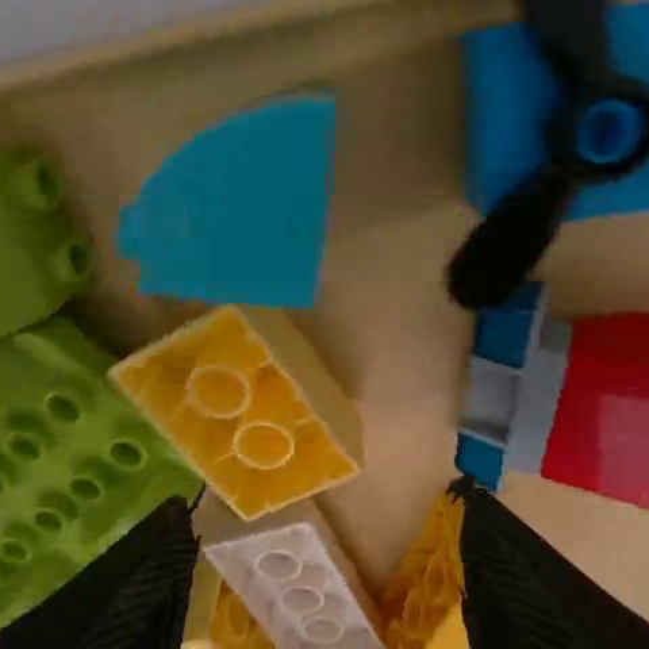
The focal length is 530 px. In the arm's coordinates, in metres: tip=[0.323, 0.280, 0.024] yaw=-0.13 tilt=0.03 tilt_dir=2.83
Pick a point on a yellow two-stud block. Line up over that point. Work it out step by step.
Yellow two-stud block: at (262, 422)
Where the gripper would land: (330, 442)
Error right in the image ~ -0.014 m
Error up in the image ~ 0.006 m
Image right, in the arm's axes = (cos(yaw), sin(yaw)) = (cos(-0.13), sin(-0.13)) = (0.992, -0.130)
Image up, in the arm's axes = (-sin(yaw), cos(yaw)) = (0.130, 0.992)
Move = error right * image right + error up * image up = -0.014 * (0.992, -0.130) + 0.006 * (0.130, 0.992) = (-0.013, 0.008) m
New position = tip + move = (0.323, 0.280) + (-0.013, 0.008) = (0.310, 0.288) m
Length of the move = sqrt((-0.013)**2 + 0.008**2) = 0.015 m
Lined up to begin with (within 0.02 m)? 0.015 < 0.02, so yes
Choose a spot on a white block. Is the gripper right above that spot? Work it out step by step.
White block: at (294, 575)
Where the gripper would land: (330, 442)
Error right in the image ~ -0.011 m
Error up in the image ~ -0.056 m
Image right, in the arm's axes = (cos(yaw), sin(yaw)) = (cos(-0.13), sin(-0.13)) = (0.992, -0.130)
Image up, in the arm's axes = (-sin(yaw), cos(yaw)) = (0.130, 0.992)
Move = error right * image right + error up * image up = -0.011 * (0.992, -0.130) + (-0.056) * (0.130, 0.992) = (-0.018, -0.054) m
New position = tip + move = (0.323, 0.280) + (-0.018, -0.054) = (0.305, 0.226) m
Length of the move = sqrt((-0.018)**2 + (-0.054)**2) = 0.057 m
Lined up (within 0.02 m)? 0.057 >= 0.02, so no
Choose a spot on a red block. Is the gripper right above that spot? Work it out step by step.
Red block: at (638, 413)
Where the gripper would land: (330, 442)
Error right in the image ~ 0.061 m
Error up in the image ~ 0.012 m
Image right, in the arm's axes = (cos(yaw), sin(yaw)) = (cos(-0.13), sin(-0.13)) = (0.992, -0.130)
Image up, in the arm's axes = (-sin(yaw), cos(yaw)) = (0.130, 0.992)
Move = error right * image right + error up * image up = 0.061 * (0.992, -0.130) + 0.012 * (0.130, 0.992) = (0.062, 0.004) m
New position = tip + move = (0.323, 0.280) + (0.062, 0.004) = (0.385, 0.284) m
Length of the move = sqrt(0.062**2 + 0.004**2) = 0.062 m
Lined up (within 0.02 m)? 0.062 >= 0.02, so no
